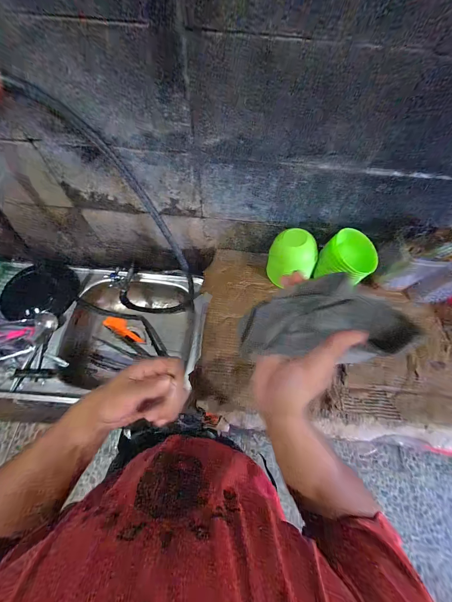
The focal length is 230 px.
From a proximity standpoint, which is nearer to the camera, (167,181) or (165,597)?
(165,597)

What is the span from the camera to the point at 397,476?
120.4 cm

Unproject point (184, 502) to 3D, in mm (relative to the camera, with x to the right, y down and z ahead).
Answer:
(-63, 309, 360)

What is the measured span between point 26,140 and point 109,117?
170 mm

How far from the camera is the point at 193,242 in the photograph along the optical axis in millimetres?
620

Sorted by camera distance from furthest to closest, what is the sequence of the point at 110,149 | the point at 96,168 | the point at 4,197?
the point at 4,197 → the point at 96,168 → the point at 110,149

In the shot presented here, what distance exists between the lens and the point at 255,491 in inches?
14.72

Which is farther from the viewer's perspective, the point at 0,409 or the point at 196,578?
the point at 0,409

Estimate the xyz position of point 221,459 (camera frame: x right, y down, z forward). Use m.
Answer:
(-0.008, 0.274, 0.403)

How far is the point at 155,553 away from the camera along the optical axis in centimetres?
31.5

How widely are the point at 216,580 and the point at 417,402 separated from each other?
18.50 inches

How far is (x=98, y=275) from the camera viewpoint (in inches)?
30.34

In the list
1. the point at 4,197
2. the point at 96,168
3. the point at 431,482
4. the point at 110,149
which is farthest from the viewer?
the point at 431,482

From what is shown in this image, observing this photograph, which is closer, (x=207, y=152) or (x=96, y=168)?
(x=207, y=152)

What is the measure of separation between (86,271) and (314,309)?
750 millimetres

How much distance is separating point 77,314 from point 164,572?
644mm

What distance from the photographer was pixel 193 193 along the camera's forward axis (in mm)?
497

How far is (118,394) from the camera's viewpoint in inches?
11.64

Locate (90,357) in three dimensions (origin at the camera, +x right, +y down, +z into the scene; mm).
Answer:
(-418, 174, 722)

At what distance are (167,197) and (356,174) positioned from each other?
1.254 ft

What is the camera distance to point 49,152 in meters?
0.436

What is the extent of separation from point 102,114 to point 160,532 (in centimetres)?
63.3

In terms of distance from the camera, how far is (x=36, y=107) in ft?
1.190
